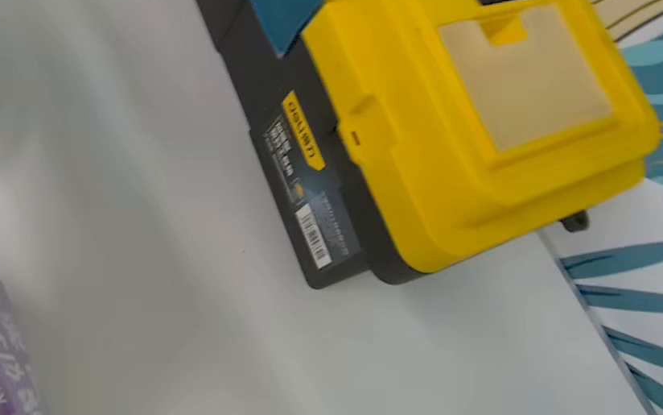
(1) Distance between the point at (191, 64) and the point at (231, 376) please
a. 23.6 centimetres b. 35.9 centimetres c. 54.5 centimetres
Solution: a.
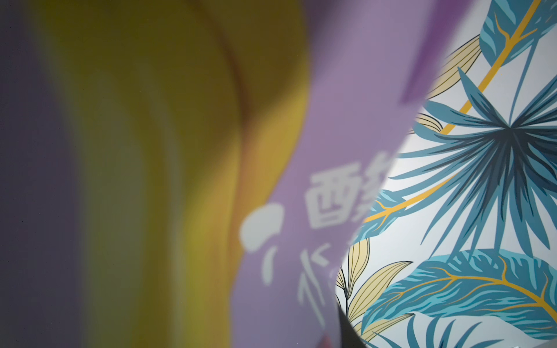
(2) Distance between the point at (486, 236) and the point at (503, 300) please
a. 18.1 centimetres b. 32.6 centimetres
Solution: a.
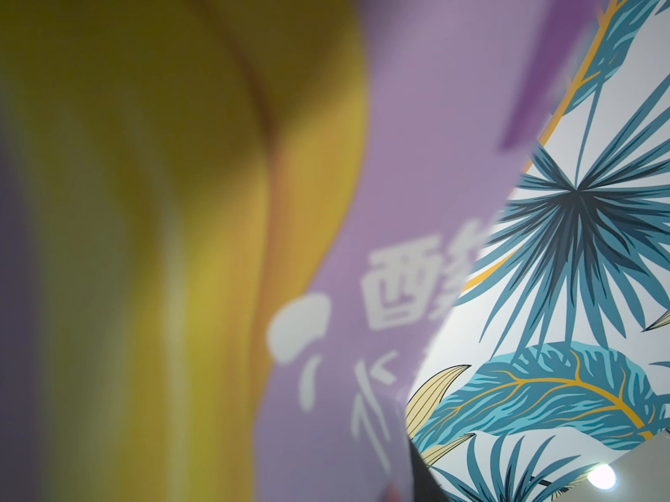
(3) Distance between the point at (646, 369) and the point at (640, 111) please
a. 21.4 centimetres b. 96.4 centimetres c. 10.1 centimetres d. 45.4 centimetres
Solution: d.
